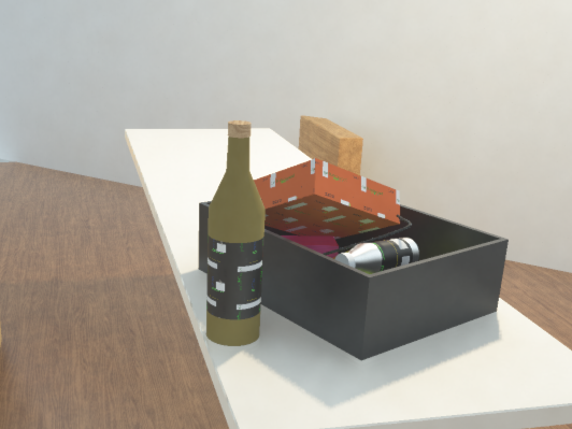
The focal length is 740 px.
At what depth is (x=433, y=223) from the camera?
4.052ft

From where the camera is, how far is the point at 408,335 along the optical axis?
40.85 inches

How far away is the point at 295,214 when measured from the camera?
1206mm

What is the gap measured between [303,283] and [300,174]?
18.0 centimetres

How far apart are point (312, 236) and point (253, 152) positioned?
0.950 metres

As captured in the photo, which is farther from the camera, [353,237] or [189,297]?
[353,237]

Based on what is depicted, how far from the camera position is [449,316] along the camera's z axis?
1.091 metres

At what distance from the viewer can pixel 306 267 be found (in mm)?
1045

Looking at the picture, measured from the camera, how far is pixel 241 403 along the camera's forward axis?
0.863m

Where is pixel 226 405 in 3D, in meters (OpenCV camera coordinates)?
(-0.071, 0.230, 0.874)

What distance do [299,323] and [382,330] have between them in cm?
13.7

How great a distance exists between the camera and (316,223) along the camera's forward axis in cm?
124.9

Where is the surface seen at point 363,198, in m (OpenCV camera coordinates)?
(0.124, -0.025, 1.187)

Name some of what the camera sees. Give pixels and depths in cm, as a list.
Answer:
- bottle (381, 255): 110.0 cm
- box (326, 201): 113.9 cm

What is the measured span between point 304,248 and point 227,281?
0.131 meters

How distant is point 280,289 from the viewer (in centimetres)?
110.2
